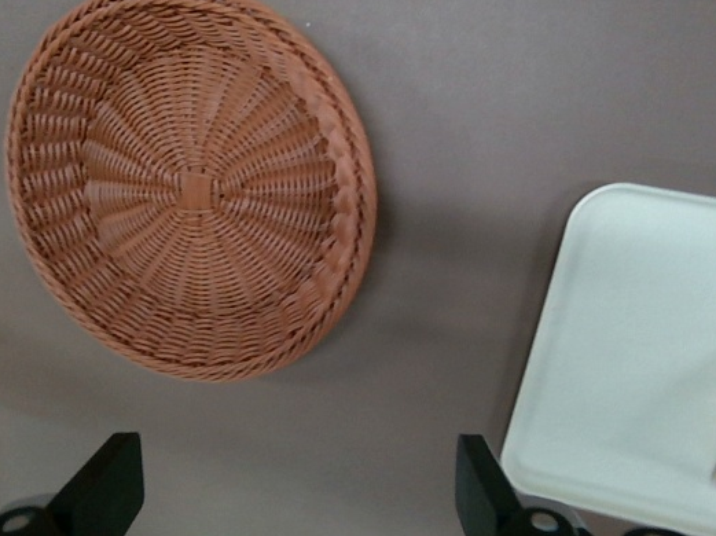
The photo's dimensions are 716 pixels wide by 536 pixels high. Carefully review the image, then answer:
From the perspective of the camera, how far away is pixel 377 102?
39.4 cm

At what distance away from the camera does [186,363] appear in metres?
0.429

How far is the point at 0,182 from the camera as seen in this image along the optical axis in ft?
1.543

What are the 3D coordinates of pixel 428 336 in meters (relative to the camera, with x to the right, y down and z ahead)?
(0.057, 0.056, 0.438)

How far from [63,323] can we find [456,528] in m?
0.415

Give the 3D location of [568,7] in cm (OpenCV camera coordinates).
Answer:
(14.0, -17.3, 35.7)

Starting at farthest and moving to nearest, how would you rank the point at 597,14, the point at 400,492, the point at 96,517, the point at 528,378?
the point at 400,492
the point at 528,378
the point at 597,14
the point at 96,517

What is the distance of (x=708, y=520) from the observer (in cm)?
43.9

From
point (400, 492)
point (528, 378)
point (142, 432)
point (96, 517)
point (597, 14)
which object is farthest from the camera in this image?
point (142, 432)

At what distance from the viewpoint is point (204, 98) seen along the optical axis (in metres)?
0.405

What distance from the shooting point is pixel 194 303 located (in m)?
0.456

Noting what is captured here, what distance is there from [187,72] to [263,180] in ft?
0.326

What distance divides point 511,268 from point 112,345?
327mm

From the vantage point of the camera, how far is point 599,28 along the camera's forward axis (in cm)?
35.7

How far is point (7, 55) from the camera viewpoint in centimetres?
43.6

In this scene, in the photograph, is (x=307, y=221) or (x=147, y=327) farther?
(x=147, y=327)

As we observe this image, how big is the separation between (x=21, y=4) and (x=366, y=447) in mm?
470

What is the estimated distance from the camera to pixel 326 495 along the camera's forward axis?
50.1cm

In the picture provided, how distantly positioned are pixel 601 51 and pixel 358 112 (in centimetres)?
17.0

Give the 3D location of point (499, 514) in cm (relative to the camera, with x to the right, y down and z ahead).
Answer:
(3.0, 5.2, 11.3)

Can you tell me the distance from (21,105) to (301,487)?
0.401 meters
